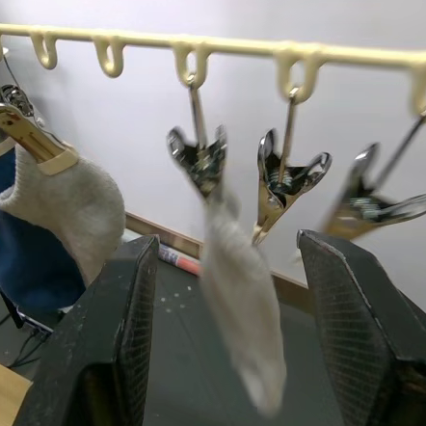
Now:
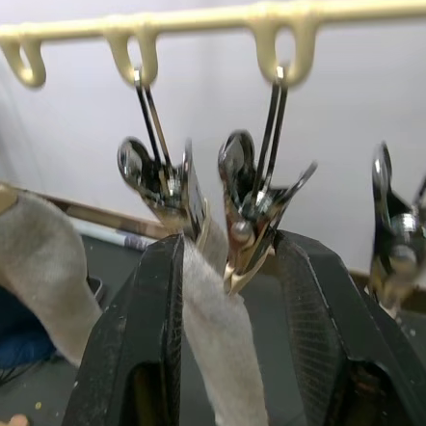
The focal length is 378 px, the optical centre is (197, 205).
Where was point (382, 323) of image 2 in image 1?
on the gripper
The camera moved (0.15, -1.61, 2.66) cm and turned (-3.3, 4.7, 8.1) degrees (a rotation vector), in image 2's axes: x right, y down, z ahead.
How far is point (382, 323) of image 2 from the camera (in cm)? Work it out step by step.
In image 1: it moves with the camera, so can't triangulate
Depth by eye ≈ 6.6 cm
